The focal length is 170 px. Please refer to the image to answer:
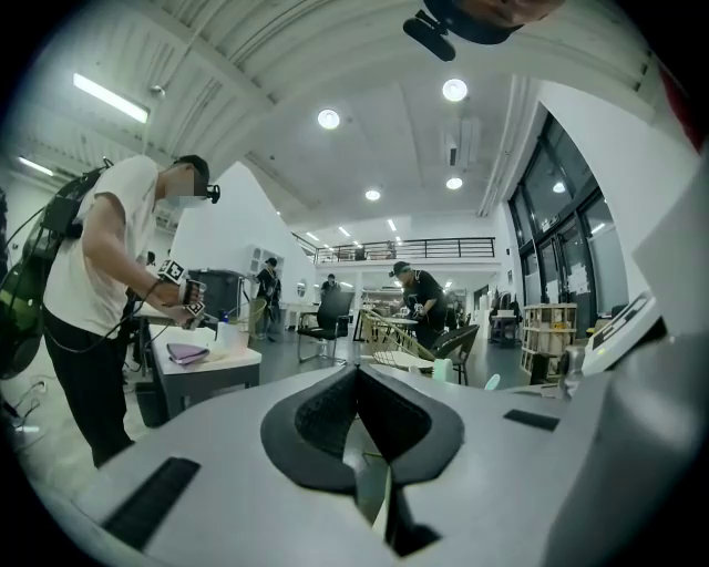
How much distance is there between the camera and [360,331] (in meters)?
3.76

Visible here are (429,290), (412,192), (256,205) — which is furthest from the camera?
(412,192)

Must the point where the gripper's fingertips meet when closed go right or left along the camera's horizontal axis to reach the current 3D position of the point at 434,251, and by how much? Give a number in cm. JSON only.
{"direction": "right", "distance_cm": 275.5}

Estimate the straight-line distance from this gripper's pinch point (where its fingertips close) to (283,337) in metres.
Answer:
3.47

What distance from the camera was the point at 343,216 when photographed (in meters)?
6.74

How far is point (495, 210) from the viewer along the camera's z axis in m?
4.36

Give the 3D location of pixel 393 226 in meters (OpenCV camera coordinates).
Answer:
(1.526, -2.263, 6.439)

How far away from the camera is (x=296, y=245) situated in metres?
4.62

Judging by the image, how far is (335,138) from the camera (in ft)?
12.46

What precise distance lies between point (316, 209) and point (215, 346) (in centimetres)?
761.9

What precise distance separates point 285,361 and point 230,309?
94.8 cm

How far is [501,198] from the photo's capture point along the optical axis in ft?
12.53

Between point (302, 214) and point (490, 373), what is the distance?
8.42 m

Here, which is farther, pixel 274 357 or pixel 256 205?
pixel 256 205

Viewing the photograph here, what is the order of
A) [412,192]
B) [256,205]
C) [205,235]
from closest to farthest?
1. [205,235]
2. [256,205]
3. [412,192]

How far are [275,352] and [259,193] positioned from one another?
3373 millimetres

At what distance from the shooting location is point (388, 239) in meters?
6.76

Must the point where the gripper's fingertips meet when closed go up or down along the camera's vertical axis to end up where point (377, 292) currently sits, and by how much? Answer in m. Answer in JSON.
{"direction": "down", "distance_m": 0.375}

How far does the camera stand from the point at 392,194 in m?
5.90

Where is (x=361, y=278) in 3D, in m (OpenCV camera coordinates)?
(0.224, -0.159, 6.285)

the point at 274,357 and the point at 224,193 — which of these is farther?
the point at 224,193

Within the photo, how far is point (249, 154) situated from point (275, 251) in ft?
12.50

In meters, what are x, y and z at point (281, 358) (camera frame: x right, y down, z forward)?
(-0.921, 0.946, 1.890)

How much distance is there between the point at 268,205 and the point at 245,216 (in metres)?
0.86

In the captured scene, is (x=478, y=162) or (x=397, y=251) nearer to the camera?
(x=478, y=162)

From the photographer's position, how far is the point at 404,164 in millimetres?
4456

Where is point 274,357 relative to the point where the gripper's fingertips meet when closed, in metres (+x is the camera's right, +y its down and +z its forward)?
(-1.033, 0.885, 1.776)
